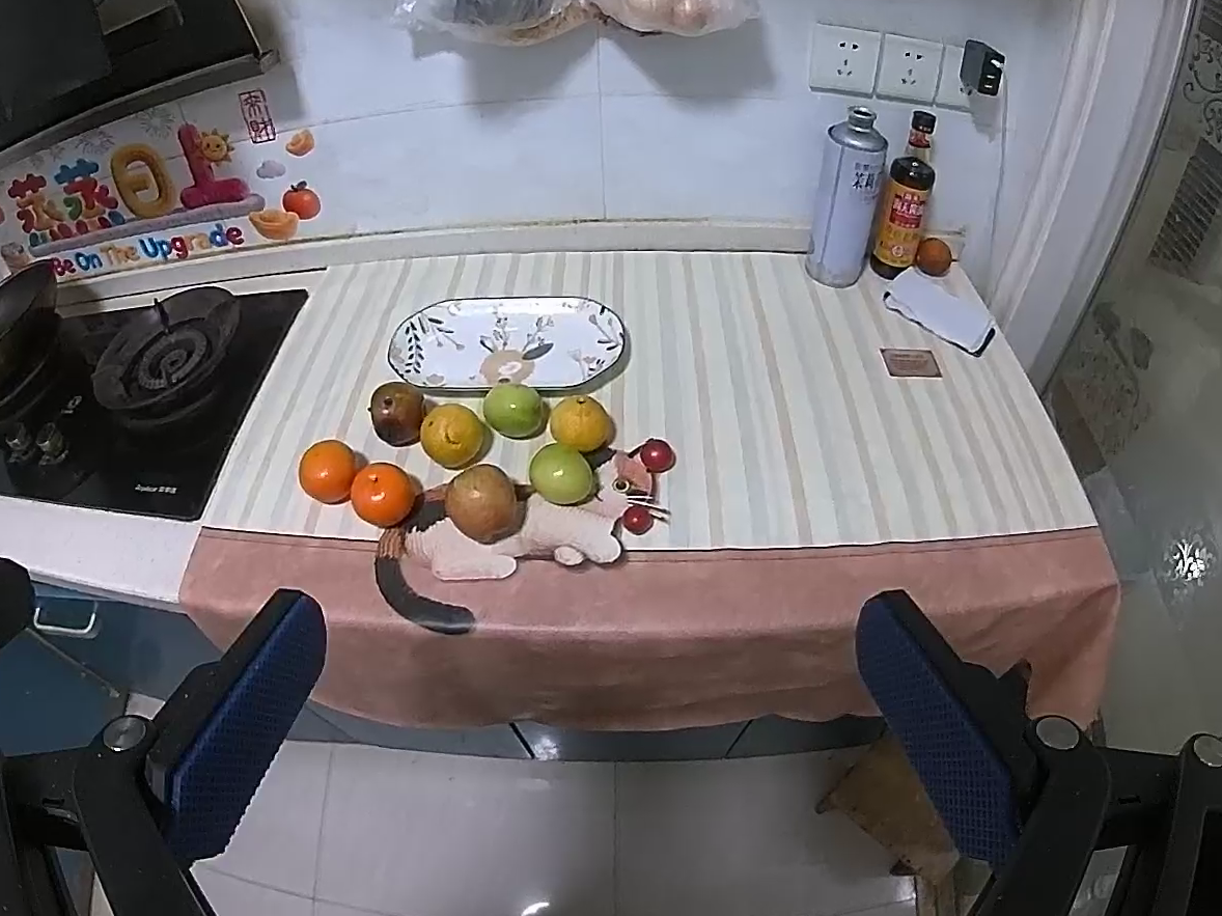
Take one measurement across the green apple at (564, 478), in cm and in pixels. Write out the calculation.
Physical span ≈ 6.3 cm
Edges: (537, 451), (585, 499)
Span in the image = √((585 - 537)² + (499 - 451)²) = 68 px
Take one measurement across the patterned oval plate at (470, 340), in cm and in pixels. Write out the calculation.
Physical span ≈ 28.3 cm
Edges: (389, 343), (625, 343)
Span in the image = 625 - 389 = 236 px
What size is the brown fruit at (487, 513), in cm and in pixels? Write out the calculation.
Physical span ≈ 7.0 cm
Edges: (465, 469), (500, 539)
Span in the image = √((500 - 465)² + (539 - 469)²) = 78 px
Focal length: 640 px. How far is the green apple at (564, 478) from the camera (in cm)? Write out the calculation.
Distance = focal length × physical span / span in the image = 640 × 6.3 / 68 = 59.3 cm
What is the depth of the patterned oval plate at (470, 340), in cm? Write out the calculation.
Distance = focal length × physical span / span in the image = 640 × 28.3 / 236 = 76.7 cm
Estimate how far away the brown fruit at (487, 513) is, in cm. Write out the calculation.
Distance = focal length × physical span / span in the image = 640 × 7.0 / 78 = 57.4 cm
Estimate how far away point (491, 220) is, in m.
0.882
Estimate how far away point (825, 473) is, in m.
0.622
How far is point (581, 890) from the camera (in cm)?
95.1
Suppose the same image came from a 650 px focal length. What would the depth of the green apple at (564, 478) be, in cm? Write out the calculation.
Distance = focal length × physical span / span in the image = 650 × 6.3 / 68 = 60.2 cm
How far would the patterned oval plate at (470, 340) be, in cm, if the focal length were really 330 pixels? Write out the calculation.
Distance = focal length × physical span / span in the image = 330 × 28.3 / 236 = 39.6 cm
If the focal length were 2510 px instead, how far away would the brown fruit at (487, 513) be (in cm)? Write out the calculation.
Distance = focal length × physical span / span in the image = 2510 × 7.0 / 78 = 225.3 cm
